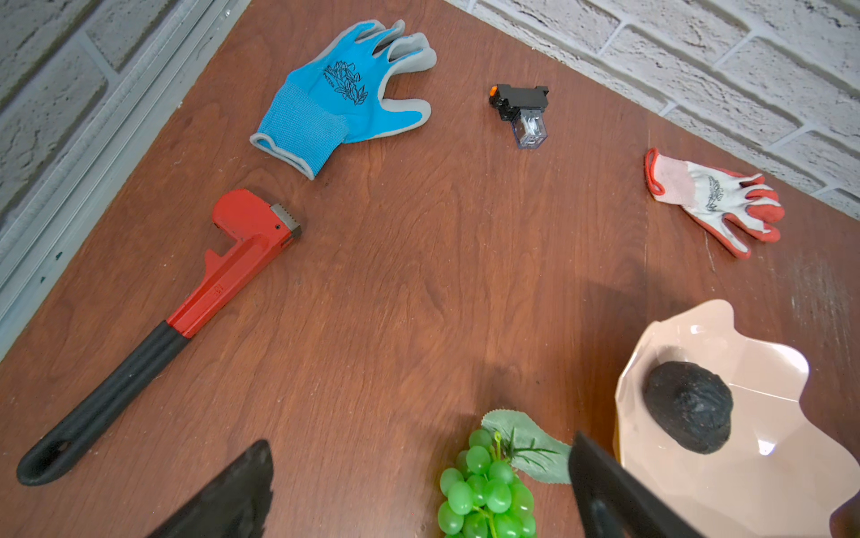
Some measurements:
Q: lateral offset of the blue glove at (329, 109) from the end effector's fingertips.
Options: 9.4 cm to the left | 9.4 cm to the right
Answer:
9.4 cm to the left
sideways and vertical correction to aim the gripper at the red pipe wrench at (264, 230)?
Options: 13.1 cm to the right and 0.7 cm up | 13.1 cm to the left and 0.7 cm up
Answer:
13.1 cm to the left and 0.7 cm up
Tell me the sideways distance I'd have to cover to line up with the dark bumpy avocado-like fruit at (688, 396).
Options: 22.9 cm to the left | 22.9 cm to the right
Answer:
22.9 cm to the right
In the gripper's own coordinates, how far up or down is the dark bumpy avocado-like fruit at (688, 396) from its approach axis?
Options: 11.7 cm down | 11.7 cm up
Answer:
11.7 cm down
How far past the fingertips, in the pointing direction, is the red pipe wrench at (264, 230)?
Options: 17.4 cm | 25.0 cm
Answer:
17.4 cm
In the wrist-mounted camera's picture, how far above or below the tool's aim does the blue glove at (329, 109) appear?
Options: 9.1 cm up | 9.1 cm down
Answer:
9.1 cm up
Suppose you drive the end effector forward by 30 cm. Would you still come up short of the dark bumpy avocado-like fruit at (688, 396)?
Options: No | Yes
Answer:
No
